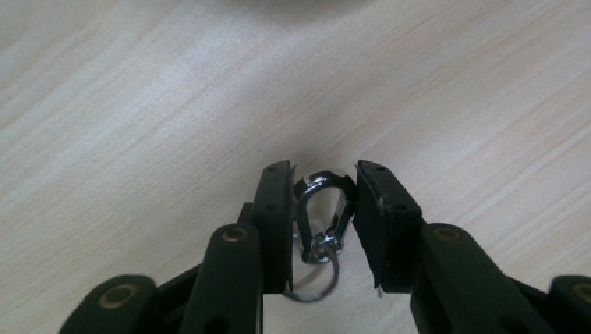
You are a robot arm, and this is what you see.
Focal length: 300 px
Question: i need the depth for the spot at pixel x=84, y=53
Answer in inches.
Answer: Depth: 4.1 inches.

Question: At what distance from the camera does the spot at pixel x=315, y=118 appear (inches)?
Answer: 4.7 inches.

Question: Tell me which of the spot at pixel x=187, y=139 and the spot at pixel x=480, y=213 sits nearer to the lens.
Answer: It's the spot at pixel x=187, y=139.

Question: depth from camera for the spot at pixel x=28, y=316
Answer in inches.
Answer: 4.7 inches or so.

Question: What's the z-distance of the spot at pixel x=95, y=245 from the camera (inches)?
Answer: 4.6 inches, roughly.

Question: Find out if the spot at pixel x=120, y=67 is farther than 2 inches from the camera
Answer: yes

